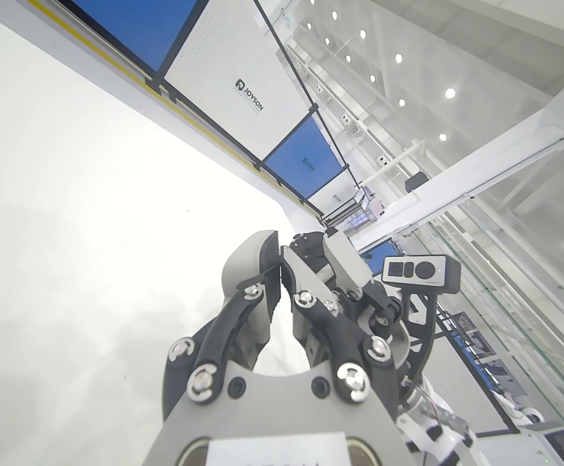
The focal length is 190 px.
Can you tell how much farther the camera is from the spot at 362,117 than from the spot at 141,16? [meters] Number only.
2.91
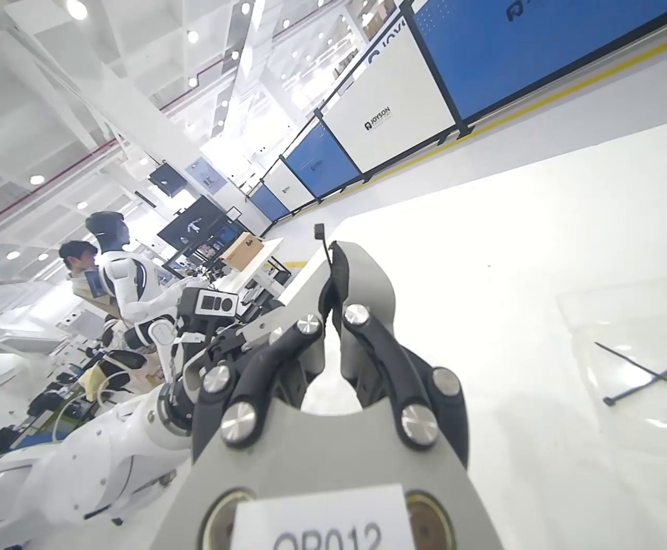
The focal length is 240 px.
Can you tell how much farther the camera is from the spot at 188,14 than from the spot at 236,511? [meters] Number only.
3.17
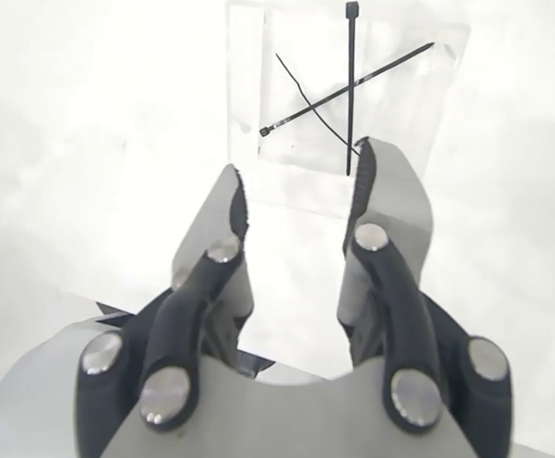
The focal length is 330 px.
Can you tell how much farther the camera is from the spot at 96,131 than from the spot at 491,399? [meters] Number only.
0.16
